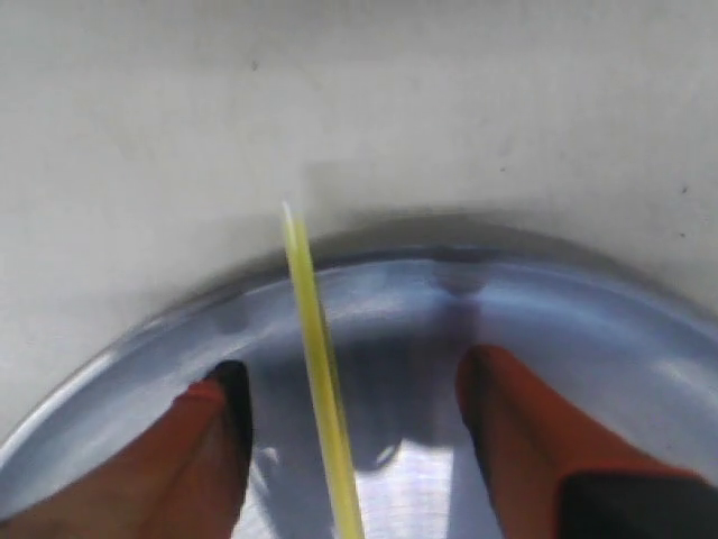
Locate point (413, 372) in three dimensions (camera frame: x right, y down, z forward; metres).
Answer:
(0.014, 0.032, 0.136)

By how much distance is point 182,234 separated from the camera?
0.139m

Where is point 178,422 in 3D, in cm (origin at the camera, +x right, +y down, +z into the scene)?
(-2.8, 2.8, 8.8)

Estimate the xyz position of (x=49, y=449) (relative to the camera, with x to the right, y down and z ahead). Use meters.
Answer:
(-0.073, 0.049, 0.132)

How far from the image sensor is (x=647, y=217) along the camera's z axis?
142 millimetres

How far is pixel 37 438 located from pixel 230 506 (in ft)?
0.201

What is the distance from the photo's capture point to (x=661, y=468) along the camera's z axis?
71 millimetres

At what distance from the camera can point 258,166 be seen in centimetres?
13.8

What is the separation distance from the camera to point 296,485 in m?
0.139

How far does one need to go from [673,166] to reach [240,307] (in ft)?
0.371

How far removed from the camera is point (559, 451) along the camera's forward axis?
0.251 ft

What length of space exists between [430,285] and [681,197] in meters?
0.069

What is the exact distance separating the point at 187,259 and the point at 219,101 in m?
0.040

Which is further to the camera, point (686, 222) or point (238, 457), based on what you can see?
point (686, 222)

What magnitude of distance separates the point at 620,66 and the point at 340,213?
0.077 metres

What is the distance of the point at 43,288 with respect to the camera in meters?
0.140

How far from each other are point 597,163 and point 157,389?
0.121m

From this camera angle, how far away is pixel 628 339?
13.5 centimetres

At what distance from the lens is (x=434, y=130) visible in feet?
0.453
